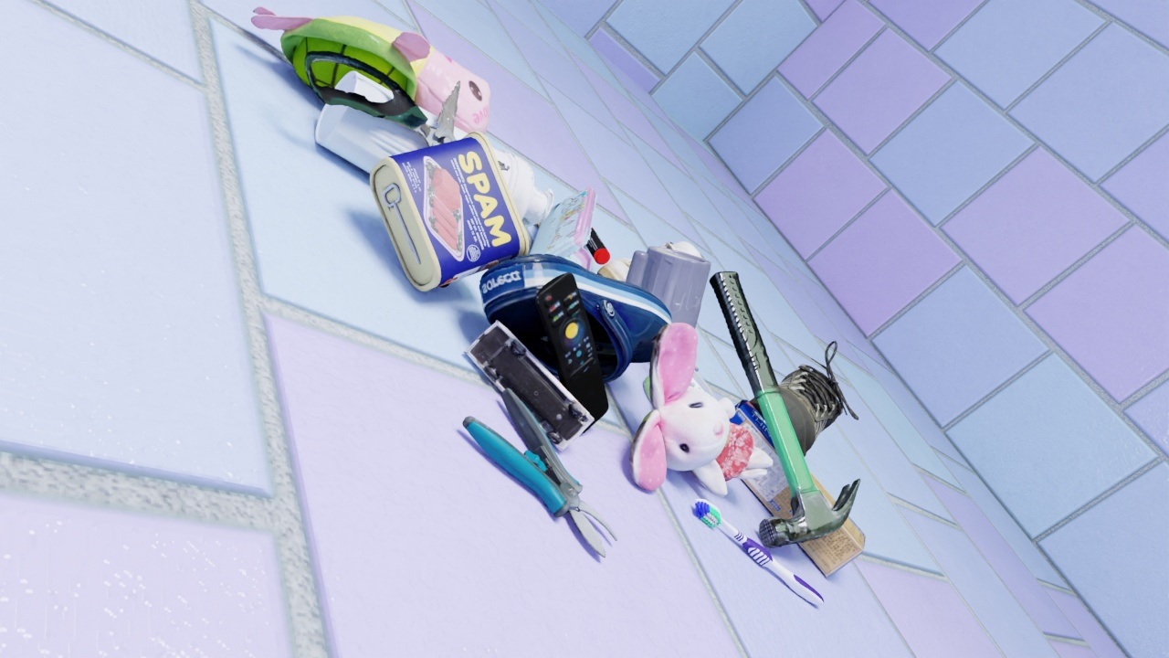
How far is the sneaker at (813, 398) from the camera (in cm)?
106.3
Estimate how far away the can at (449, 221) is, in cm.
69.5
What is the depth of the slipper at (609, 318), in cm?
76.2
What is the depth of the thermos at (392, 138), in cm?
80.3
